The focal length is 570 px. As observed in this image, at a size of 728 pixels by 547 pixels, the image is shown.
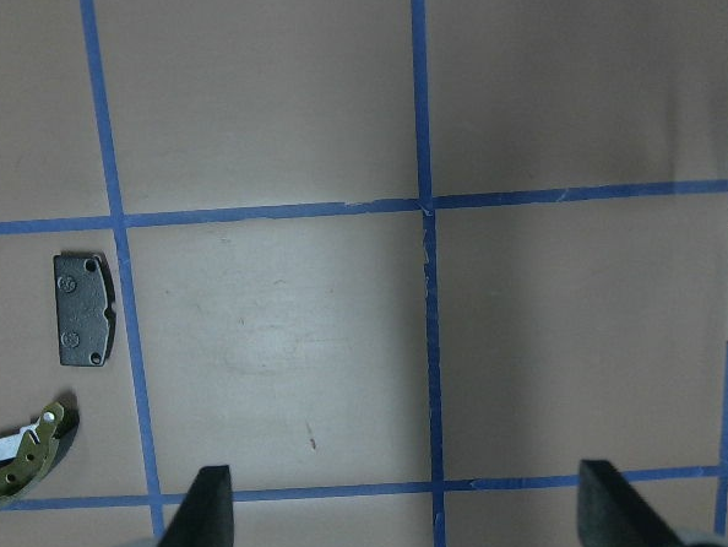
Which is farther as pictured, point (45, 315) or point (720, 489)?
point (720, 489)

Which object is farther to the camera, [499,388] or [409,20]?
[499,388]

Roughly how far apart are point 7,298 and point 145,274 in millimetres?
114

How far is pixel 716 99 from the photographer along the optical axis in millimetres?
422

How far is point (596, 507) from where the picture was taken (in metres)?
0.135

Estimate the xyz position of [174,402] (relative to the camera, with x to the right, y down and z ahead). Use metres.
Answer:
(-0.156, 0.107, 0.468)

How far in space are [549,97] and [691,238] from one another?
15.7cm

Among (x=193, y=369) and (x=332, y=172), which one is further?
(x=193, y=369)

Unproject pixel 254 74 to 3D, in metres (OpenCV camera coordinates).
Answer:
(-0.081, -0.147, 0.418)

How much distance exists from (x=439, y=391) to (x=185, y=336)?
0.691 ft

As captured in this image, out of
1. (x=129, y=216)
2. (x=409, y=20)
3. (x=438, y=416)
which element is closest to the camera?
(x=409, y=20)

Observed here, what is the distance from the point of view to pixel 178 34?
41.3cm

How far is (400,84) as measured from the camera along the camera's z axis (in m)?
0.420

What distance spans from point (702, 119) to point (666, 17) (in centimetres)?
7.9

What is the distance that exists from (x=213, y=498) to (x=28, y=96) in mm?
408

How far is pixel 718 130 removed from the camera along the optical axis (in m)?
0.427

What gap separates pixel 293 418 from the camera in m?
0.471

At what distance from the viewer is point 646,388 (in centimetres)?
46.6

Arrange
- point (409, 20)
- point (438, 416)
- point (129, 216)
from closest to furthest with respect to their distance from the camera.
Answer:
point (409, 20), point (129, 216), point (438, 416)

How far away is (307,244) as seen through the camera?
17.44 inches

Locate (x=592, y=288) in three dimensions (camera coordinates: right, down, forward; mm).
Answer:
(180, 12, 450)

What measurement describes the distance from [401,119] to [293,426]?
0.261 meters

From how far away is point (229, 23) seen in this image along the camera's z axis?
1.351 feet
